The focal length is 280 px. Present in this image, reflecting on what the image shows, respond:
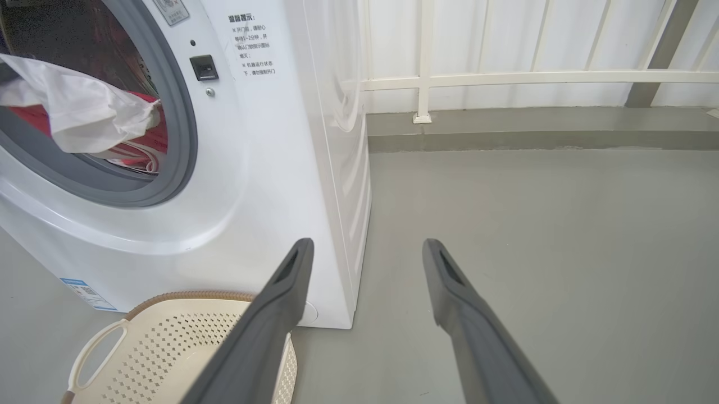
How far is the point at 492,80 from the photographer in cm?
95.2

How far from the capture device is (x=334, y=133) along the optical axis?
352 millimetres

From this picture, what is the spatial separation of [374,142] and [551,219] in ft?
1.98

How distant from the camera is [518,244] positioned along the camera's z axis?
24.42 inches

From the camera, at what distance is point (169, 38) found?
0.25m

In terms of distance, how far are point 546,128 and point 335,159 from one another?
0.94 metres

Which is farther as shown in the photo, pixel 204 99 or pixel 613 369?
pixel 613 369

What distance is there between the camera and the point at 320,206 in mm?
322

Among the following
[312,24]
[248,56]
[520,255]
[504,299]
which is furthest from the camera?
[520,255]

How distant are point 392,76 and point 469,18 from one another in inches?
12.09

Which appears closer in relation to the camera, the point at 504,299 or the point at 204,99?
the point at 204,99

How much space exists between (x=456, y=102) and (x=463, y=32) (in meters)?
0.27

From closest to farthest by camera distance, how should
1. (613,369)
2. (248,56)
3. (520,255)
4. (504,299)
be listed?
(248,56)
(613,369)
(504,299)
(520,255)

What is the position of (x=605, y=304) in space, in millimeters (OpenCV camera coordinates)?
(451, 185, 484)

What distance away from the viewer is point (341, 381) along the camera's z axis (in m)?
0.44

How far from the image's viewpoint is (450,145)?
99.6cm

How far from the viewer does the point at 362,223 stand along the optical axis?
60.9 cm

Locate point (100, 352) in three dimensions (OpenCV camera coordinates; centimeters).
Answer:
(-50.1, 29.0, 51.3)

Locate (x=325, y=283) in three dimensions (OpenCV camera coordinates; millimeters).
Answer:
(-48, 120, 411)

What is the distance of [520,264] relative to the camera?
0.58m

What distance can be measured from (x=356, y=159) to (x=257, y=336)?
1.563 feet

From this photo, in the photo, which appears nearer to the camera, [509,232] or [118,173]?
[118,173]

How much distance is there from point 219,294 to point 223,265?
0.211ft
